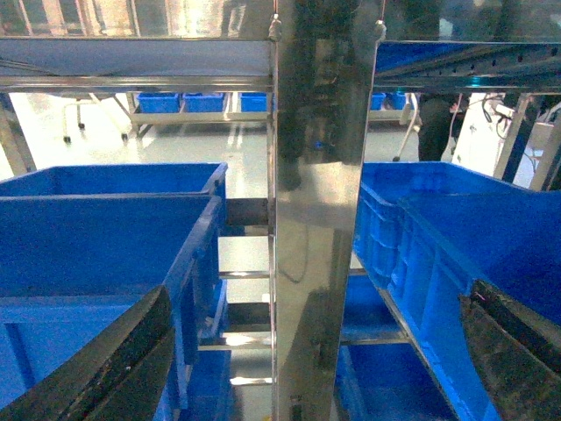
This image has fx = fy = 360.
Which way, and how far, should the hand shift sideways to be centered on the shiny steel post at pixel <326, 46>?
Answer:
Right by 0.6 cm.
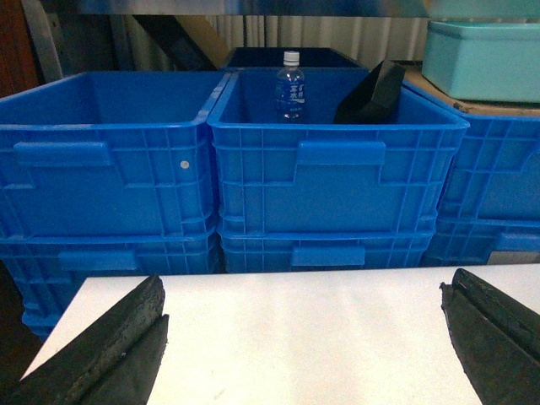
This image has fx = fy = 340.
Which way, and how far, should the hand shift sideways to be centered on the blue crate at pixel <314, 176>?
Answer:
Right by 4.0 cm.
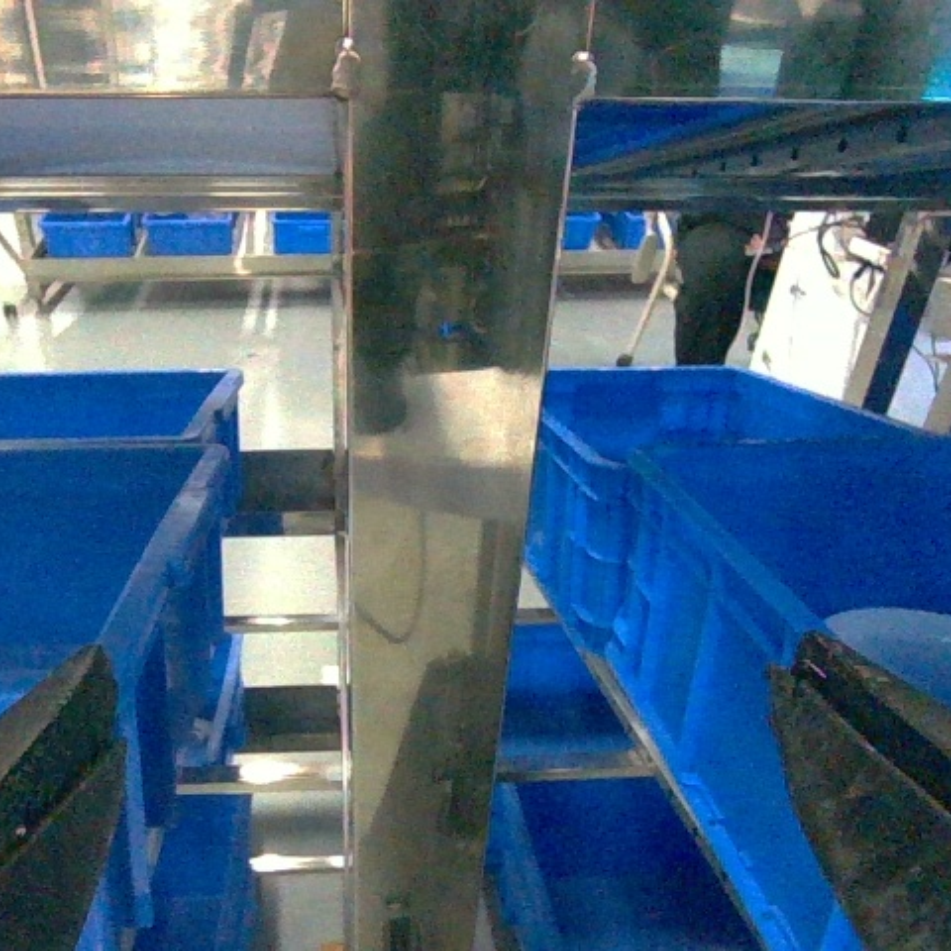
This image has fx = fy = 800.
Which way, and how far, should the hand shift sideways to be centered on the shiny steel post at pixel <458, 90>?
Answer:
Right by 0.4 cm.
